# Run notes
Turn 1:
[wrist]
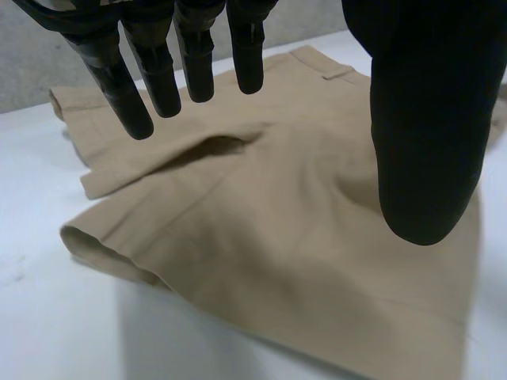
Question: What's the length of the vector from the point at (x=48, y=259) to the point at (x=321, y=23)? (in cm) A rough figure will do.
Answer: 90

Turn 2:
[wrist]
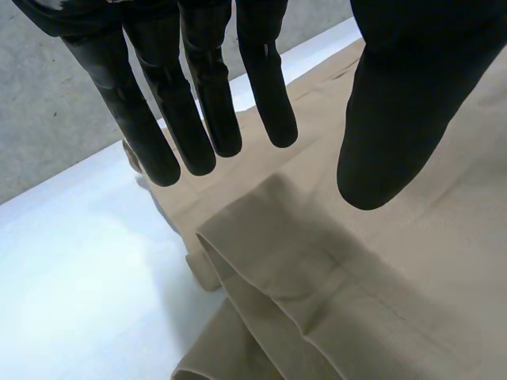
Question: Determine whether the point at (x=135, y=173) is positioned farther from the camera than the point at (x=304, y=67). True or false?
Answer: false

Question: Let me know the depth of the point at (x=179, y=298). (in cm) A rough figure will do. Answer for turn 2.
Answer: 21

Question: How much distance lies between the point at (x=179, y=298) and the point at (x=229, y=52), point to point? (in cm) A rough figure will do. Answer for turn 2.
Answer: 66

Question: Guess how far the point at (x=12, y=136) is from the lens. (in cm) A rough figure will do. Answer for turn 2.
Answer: 57

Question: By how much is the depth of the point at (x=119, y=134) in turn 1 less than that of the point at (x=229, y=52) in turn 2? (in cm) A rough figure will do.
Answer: 35

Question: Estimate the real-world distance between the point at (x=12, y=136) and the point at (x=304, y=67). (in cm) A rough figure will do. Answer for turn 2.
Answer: 57

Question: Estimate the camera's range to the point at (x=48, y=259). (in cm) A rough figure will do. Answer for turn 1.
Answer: 24

